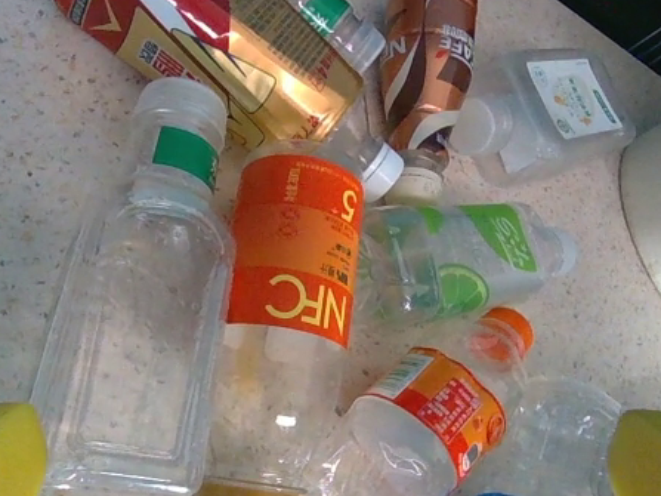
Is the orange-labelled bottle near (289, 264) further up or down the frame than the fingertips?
The orange-labelled bottle near (289, 264) is further up in the frame.
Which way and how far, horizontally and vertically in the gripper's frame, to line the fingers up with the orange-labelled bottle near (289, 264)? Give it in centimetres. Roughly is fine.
1 centimetre to the left and 4 centimetres down.
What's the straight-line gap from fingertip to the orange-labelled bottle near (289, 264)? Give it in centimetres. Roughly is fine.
Around 14 centimetres.
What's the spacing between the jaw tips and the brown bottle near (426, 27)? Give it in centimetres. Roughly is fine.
Around 30 centimetres.
